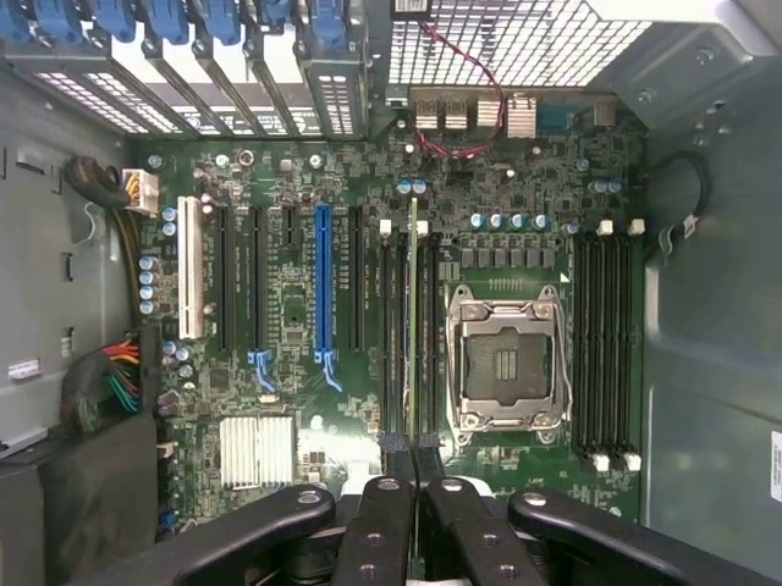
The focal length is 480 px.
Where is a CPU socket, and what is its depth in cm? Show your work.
Location: (506, 344)
Endpoints: (507, 301), (509, 430)
Size in the image = √((509 − 507)² + (430 − 301)²) = 129 px
Actual size ≈ 8.3 cm
Depth = focal length × actual size / size in the image = 480 × 8.3 / 129 = 30.9 cm
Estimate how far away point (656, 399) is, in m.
0.302
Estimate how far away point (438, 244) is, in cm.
30.1
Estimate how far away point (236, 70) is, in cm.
20.7
